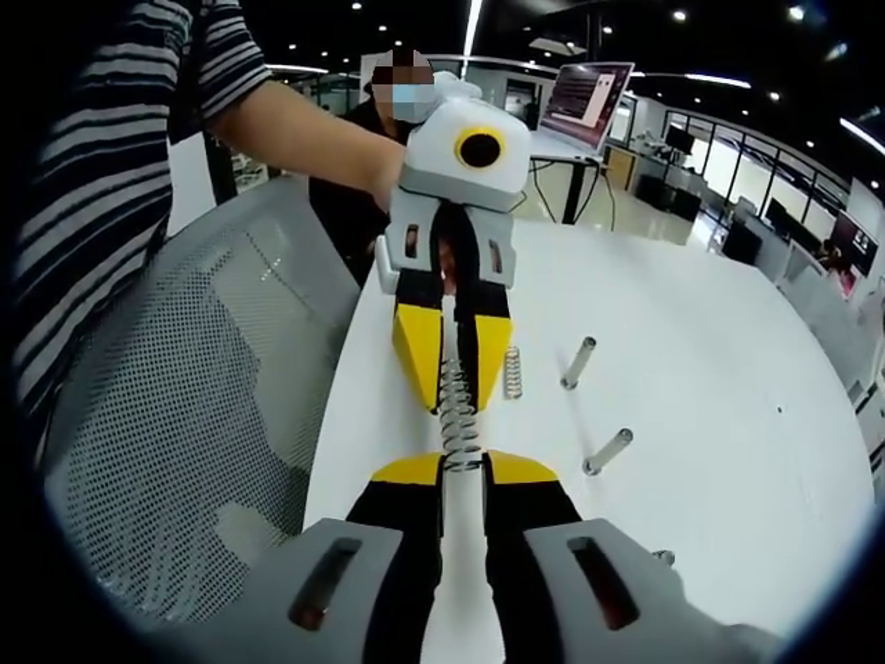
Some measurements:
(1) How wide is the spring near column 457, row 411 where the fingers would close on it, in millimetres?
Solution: 16 mm
